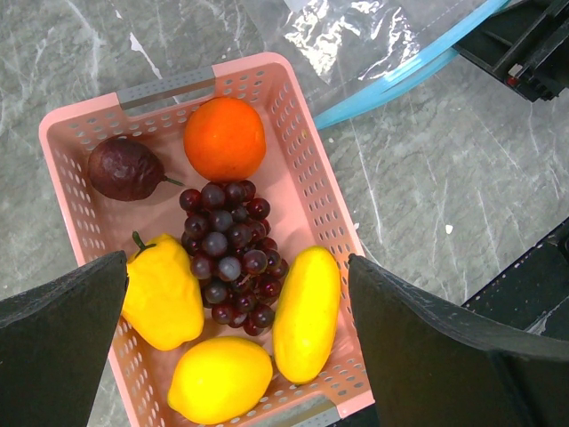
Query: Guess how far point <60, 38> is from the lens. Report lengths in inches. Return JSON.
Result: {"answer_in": 14.5}
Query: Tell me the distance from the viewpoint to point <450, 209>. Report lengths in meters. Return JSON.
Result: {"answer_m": 0.437}
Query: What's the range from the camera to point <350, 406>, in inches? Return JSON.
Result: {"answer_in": 11.7}
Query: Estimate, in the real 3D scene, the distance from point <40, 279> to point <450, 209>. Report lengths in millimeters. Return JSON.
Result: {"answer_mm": 424}
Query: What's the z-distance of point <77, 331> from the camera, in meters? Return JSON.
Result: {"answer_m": 0.103}
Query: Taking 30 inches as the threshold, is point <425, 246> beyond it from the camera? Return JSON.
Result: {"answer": false}
